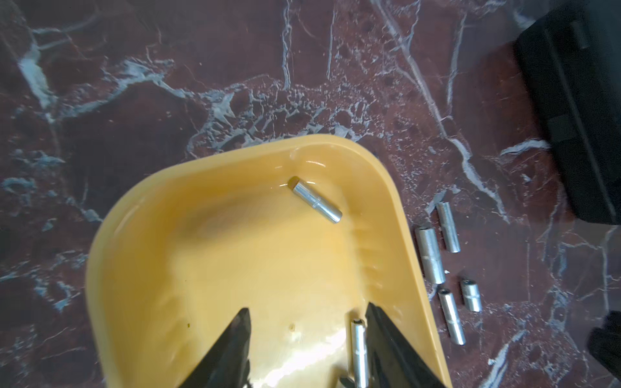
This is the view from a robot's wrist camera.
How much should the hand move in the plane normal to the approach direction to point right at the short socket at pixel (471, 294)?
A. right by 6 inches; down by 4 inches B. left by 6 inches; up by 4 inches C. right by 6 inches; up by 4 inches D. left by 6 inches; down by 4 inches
A

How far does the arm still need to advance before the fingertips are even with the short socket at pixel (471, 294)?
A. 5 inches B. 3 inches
B

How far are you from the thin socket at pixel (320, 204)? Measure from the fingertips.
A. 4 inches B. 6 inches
A

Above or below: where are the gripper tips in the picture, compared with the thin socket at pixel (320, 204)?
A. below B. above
A

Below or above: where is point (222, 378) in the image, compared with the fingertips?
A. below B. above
A

